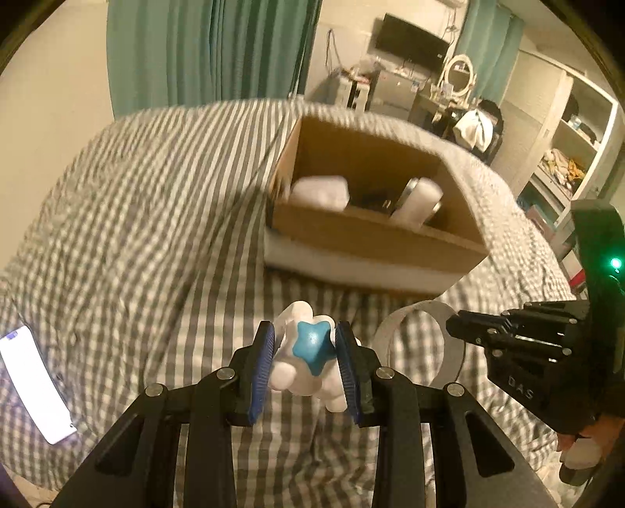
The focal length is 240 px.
Is the spot at pixel column 107, row 220 nearer to the camera than the spot at pixel column 181, row 342, or the other way round? -> spot at pixel column 181, row 342
In terms of distance to the camera, which is greater: the spot at pixel column 164, row 151 or the spot at pixel column 387, row 262? -> spot at pixel column 164, row 151
How far is it from the spot at pixel column 343, row 141 over to the spot at pixel column 164, row 151, in mm? -> 332
what is distance of the spot at pixel column 343, row 141 to the camera
Give it in mm. -> 308
